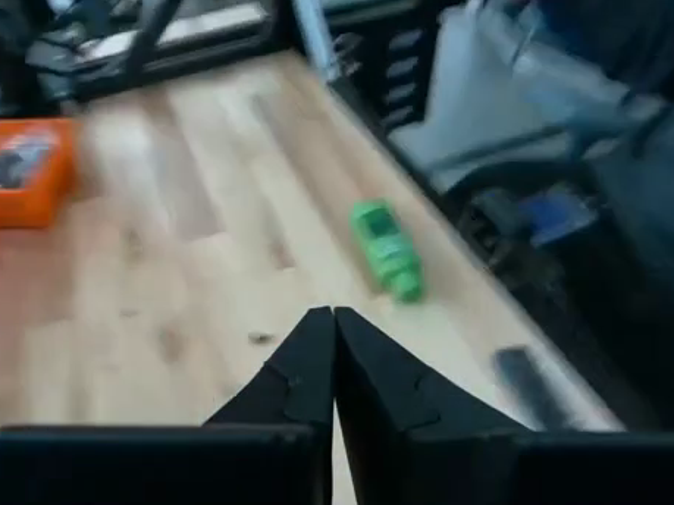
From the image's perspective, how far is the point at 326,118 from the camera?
1.861ft

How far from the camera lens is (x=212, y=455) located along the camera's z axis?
33mm

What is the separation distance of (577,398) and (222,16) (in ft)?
2.305

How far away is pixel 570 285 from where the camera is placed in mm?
362

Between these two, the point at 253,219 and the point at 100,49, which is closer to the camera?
the point at 253,219

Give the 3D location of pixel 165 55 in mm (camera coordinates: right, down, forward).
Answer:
(-242, -278, 645)

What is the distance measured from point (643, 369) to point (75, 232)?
0.539 metres

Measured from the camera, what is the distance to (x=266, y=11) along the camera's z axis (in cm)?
68.6

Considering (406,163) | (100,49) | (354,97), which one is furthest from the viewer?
(100,49)

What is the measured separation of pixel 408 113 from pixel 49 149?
574 mm

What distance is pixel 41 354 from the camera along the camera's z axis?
34.7cm

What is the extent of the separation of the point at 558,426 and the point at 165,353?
0.276 meters

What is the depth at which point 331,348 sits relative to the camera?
0.274 feet

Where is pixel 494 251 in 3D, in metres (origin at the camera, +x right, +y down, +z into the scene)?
(0.121, -0.001, 0.386)

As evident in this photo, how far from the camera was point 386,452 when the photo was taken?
0.214 feet

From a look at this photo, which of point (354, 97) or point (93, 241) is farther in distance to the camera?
point (354, 97)

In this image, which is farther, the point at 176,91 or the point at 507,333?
the point at 176,91

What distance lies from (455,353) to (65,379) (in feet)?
0.949

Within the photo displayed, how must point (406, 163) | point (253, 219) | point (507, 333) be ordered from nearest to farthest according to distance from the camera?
1. point (507, 333)
2. point (253, 219)
3. point (406, 163)

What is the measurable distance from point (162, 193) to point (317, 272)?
19.5 centimetres

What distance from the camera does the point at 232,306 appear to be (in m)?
0.381

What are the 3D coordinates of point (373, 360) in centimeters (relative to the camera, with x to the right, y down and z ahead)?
(0.6, 1.7, 7.8)

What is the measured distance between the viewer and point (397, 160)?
50.9cm
